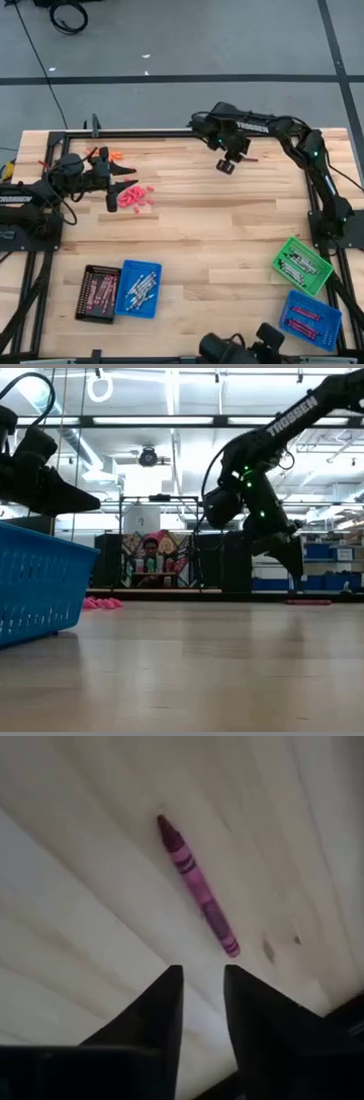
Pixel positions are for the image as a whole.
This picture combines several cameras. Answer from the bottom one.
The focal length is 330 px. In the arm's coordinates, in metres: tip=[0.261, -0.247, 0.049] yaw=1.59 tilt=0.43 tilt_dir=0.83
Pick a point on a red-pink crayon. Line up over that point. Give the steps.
Red-pink crayon: pixel (197, 886)
Spot straight below the gripper: (160, 892)
Gap right in the image: about 0.018 m
Gap up in the image: about 0.001 m
Image right, in the arm's axes = (cos(yaw), sin(yaw)) = (cos(1.59), sin(1.59)) = (-0.019, 1.000)
Image up, in the arm's axes = (-sin(yaw), cos(yaw)) = (-1.000, -0.019)
Move = gap right * image right + gap up * image up = 0.018 * (-0.019, 1.000) + 0.001 * (-1.000, -0.019) = (-0.001, 0.018) m
Target = tip + move = (0.261, -0.247) + (-0.001, 0.018) = (0.260, -0.229) m
Distance to move = sqrt((-0.001)^2 + 0.018^2) = 0.018 m
Already lined up (within 0.02 m)? 0.018 < 0.02, so yes
